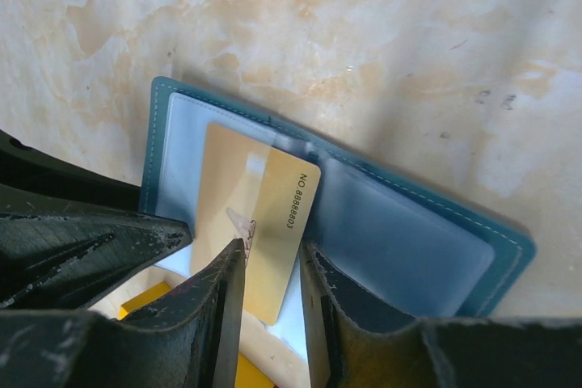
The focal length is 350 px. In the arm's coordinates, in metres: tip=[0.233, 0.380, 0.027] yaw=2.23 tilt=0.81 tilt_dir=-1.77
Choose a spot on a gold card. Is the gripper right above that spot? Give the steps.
Gold card: at (259, 182)
Going straight down, the gripper lands at: (275, 242)
Offset right in the image ≈ -0.006 m
Offset up in the image ≈ 0.026 m
Image right, in the arm's axes = (cos(yaw), sin(yaw)) = (cos(2.23), sin(2.23)) = (-0.612, 0.790)
Image up, in the arm's axes = (-sin(yaw), cos(yaw)) = (-0.790, -0.612)
Move = offset right × image right + offset up × image up = -0.006 × (-0.612, 0.790) + 0.026 × (-0.790, -0.612) = (-0.017, -0.021) m
Target = tip + move = (0.233, 0.380) + (-0.017, -0.021) = (0.216, 0.359) m
Distance to move = √((-0.017)² + (-0.021)²) = 0.027 m
Lined up (within 0.02 m)? 0.027 ≥ 0.02, so no
